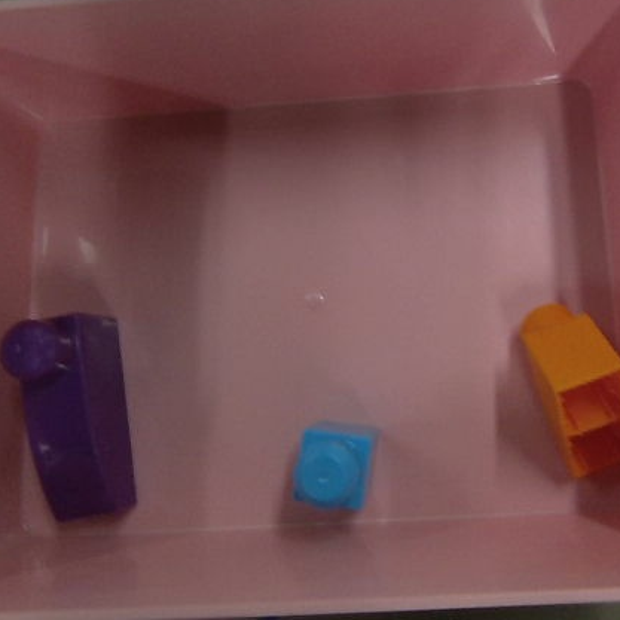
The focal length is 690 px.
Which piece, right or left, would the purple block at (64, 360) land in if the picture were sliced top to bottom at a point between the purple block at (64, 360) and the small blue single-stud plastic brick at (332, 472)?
left
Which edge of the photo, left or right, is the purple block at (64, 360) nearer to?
left
